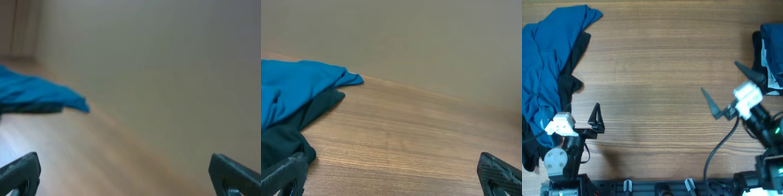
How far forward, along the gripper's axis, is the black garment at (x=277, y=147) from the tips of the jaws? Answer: 11.2 cm
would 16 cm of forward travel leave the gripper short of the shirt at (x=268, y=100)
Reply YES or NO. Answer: YES
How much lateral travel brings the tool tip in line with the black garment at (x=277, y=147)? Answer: 15.8 cm left
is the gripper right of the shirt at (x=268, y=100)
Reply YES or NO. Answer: YES
